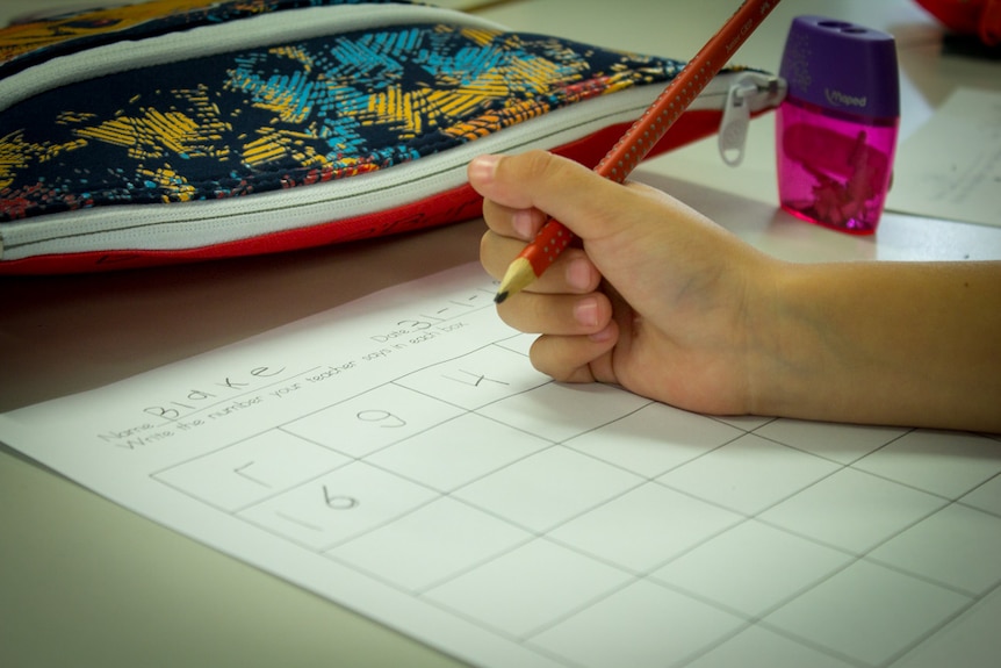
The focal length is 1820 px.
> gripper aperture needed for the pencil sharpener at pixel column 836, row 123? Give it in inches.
1.3
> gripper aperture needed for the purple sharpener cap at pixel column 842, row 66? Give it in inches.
1.3
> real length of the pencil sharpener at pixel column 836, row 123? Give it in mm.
55
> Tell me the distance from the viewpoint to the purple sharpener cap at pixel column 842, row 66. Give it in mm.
480
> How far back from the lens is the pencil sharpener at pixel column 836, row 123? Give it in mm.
485
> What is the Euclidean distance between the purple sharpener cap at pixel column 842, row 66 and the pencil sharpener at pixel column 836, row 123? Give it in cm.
1.5
